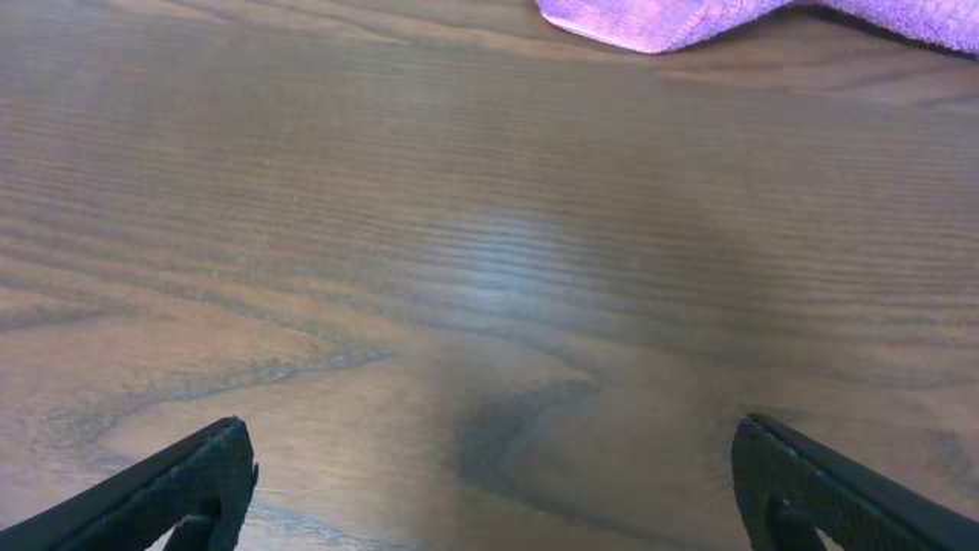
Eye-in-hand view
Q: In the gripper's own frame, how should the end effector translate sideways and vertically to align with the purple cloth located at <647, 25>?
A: right by 4 in and up by 3 in
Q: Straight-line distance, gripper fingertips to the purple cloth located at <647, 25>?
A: 11 in
